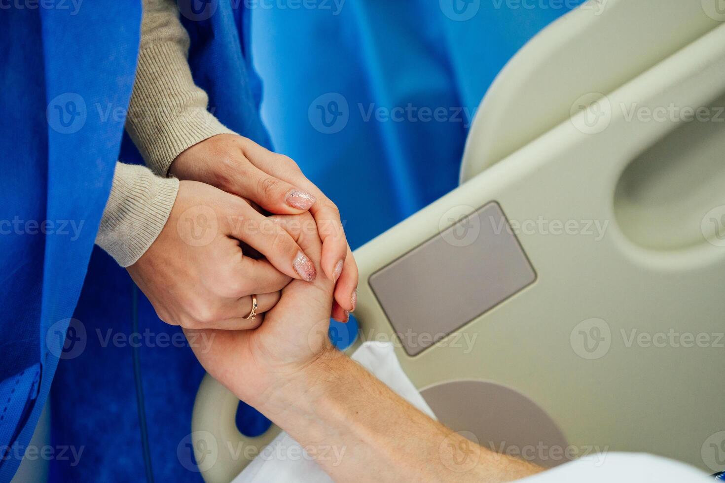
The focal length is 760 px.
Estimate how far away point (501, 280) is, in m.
0.629
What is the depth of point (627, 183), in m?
0.686
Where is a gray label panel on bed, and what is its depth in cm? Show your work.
Pixel: (453, 279)
Edges: (388, 319), (515, 237)
Apparent size = sqrt((515 - 388)^2 + (319 - 237)^2) = 151 px
Physical size ≈ 12.5 cm
Distance = focal length * physical size / apparent size = 760 * 12.5 / 151 = 62.9 cm
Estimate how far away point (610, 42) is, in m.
0.643
